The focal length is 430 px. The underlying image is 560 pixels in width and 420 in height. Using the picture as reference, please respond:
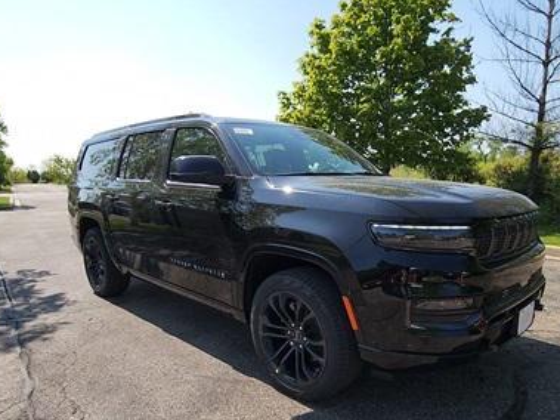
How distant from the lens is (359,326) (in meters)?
2.42

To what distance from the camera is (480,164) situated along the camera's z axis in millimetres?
13998

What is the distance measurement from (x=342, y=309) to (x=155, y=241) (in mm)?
2226

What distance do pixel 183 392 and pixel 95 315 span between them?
222cm

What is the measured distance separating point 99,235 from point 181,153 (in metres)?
2.03

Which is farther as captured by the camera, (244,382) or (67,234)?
(67,234)

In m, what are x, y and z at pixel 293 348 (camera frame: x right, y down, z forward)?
(0.09, 0.94, 2.84)

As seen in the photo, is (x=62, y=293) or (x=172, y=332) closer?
(x=172, y=332)

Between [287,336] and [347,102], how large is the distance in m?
11.5

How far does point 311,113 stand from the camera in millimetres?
14060

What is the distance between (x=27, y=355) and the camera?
12.4 ft

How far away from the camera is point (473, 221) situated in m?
2.32

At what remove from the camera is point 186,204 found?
3.68 meters

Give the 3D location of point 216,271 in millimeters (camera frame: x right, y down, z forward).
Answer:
(-493, 491, 3401)

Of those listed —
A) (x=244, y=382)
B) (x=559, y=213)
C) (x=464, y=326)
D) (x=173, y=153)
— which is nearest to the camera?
(x=464, y=326)

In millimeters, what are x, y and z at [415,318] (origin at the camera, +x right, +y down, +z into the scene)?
(739, 589, 2230)

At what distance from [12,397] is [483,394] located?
329 centimetres

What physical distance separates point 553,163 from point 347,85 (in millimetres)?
6455

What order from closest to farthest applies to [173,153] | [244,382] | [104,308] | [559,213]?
[244,382] < [173,153] < [104,308] < [559,213]

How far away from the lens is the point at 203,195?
11.5 ft

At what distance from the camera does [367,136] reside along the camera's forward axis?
12875 millimetres

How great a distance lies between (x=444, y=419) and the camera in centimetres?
246

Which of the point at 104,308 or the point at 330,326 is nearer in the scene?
the point at 330,326
